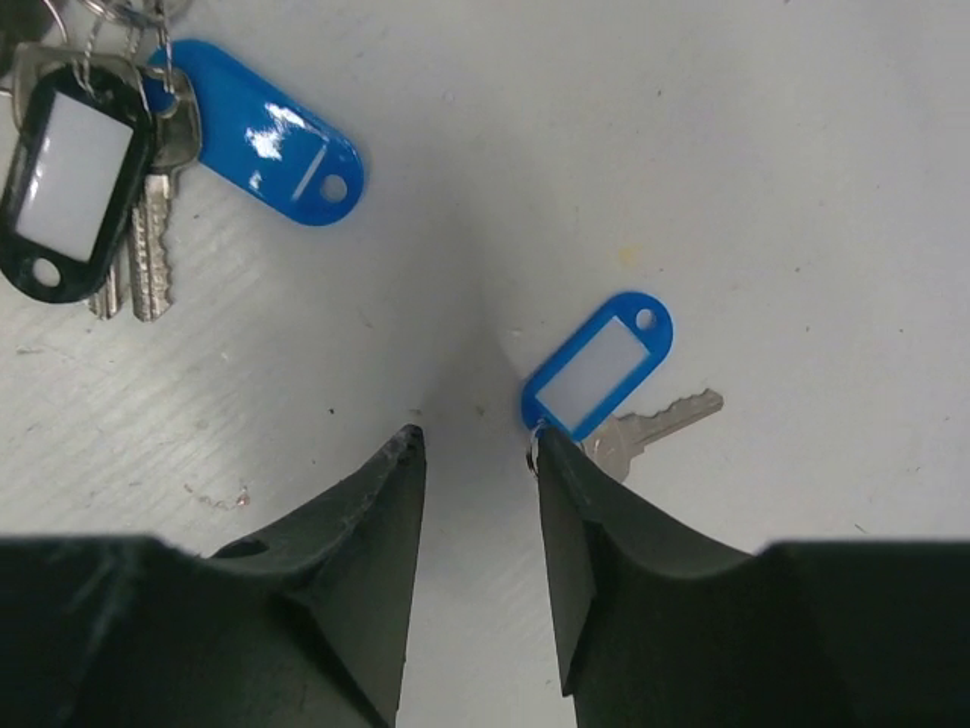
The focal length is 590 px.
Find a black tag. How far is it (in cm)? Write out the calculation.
Position in the image: (76, 279)
Endpoints: (38, 300), (108, 73)
Size in the image = √((108 − 38)² + (300 − 73)²) = 238 px
Real size ≈ 4.9 cm
Distance = focal length × real size ÷ size in the image = 590 × 4.9 ÷ 238 = 12.1 cm
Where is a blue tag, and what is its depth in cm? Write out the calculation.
Position in the image: (264, 143)
Endpoints: (227, 178), (284, 96)
Size in the image = √((284 − 227)² + (178 − 96)²) = 100 px
Real size ≈ 2.2 cm
Distance = focal length × real size ÷ size in the image = 590 × 2.2 ÷ 100 = 13.0 cm
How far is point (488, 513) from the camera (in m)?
0.163
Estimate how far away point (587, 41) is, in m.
0.142
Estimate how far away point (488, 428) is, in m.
0.158
